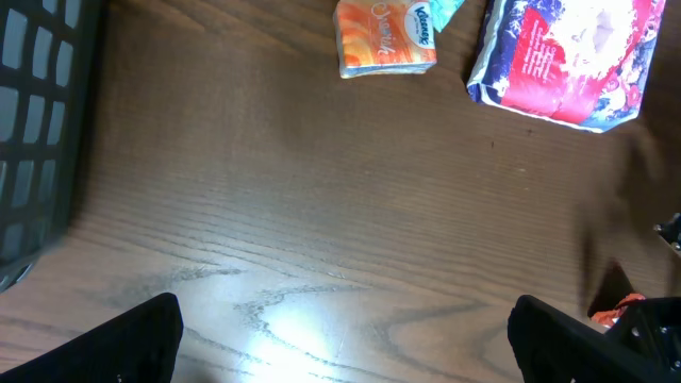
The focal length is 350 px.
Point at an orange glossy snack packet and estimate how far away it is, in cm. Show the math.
Position in the image: (384, 28)
Opposite edges: (336, 39), (433, 33)
Size in the image = √((433 - 336)² + (39 - 33)²) = 97 px
Real size ≈ 7.3 cm
Distance = focal length · real size / size in the image = 350 · 7.3 / 97 = 26.3 cm
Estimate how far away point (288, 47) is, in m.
0.276
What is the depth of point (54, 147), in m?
0.226
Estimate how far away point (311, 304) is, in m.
0.299
